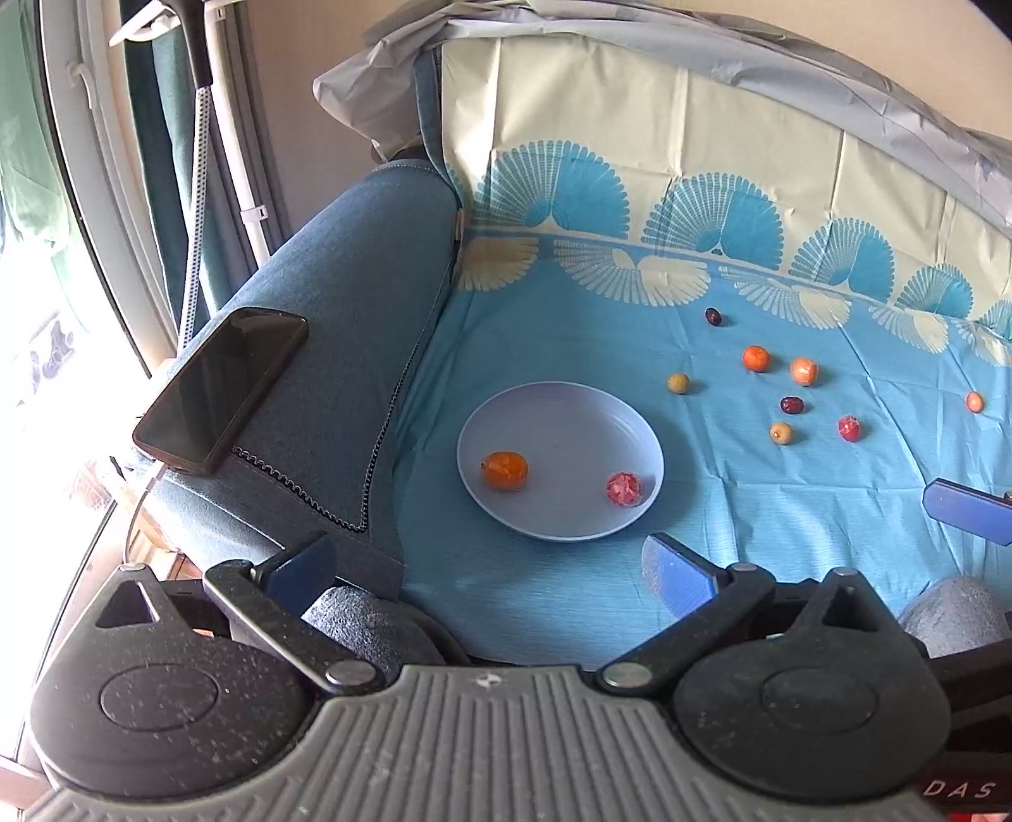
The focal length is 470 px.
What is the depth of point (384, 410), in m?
0.445
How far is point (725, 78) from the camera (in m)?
0.539
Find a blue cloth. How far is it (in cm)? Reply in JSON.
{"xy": [809, 506], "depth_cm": 40.7}
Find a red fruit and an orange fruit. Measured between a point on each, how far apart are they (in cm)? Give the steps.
Red fruit: pixel (848, 426), depth ≈ 46.2 cm
Orange fruit: pixel (504, 469), depth ≈ 42.0 cm
Difference in the image plane ≈ 43.1 cm
Depth difference = 46.2 - 42.0 = 4.2 cm
Straight-line distance = √(difference in the image plane² + depth difference²) = √(43.1² + 4.2²) = 43.3 cm
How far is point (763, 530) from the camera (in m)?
0.395
